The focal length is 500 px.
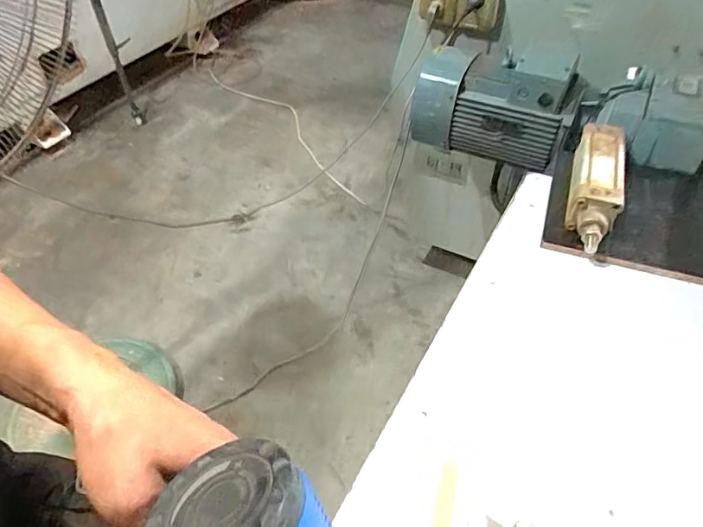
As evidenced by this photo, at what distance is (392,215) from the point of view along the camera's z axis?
74.89 inches

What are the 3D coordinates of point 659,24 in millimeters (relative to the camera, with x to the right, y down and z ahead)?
(578, -449, 931)

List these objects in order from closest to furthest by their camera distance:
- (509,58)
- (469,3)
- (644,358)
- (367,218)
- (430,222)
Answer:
(644,358) < (509,58) < (469,3) < (430,222) < (367,218)

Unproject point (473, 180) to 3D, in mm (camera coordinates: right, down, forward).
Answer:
(357, -242, 1449)

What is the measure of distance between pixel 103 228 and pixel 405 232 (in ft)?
4.339

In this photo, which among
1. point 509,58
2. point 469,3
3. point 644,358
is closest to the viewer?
point 644,358

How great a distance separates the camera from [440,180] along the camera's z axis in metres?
1.539

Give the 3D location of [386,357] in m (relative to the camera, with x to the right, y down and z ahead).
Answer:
(0.122, 0.321, 1.693)

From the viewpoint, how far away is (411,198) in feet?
5.674

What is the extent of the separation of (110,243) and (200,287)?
563mm

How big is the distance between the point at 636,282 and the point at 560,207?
15.3 centimetres

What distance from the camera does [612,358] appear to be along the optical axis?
24.98 inches

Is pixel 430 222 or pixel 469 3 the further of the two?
pixel 430 222

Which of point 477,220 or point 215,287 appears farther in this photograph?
point 215,287

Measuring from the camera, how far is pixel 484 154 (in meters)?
1.056

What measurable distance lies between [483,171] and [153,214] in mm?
1441

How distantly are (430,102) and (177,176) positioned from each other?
178.2cm

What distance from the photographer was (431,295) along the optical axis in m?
1.787

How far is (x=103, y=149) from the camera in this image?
2.554 metres

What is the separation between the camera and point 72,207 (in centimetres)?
221.0

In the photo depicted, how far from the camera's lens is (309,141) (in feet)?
8.568

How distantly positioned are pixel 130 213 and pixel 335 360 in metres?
1.232
